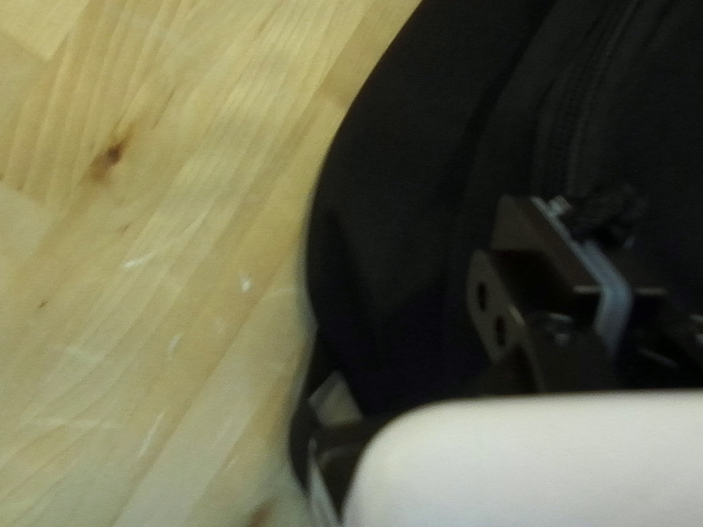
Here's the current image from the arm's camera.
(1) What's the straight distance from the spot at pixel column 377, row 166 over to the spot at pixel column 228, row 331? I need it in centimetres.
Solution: Roughly 8.7 cm in a straight line.
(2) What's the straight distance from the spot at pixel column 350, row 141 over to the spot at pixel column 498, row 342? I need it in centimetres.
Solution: Roughly 14.2 cm in a straight line.
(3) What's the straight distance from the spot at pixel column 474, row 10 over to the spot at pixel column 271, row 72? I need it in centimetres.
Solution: Roughly 8.5 cm in a straight line.
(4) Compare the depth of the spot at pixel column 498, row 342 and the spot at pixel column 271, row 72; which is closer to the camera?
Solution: Going with the spot at pixel column 498, row 342.
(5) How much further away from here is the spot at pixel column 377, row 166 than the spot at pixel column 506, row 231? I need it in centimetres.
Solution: Estimated 10.7 cm.
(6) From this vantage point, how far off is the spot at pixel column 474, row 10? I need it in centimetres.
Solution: Around 27.6 cm.
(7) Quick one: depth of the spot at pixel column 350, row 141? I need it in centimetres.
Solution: Estimated at 27.3 cm.
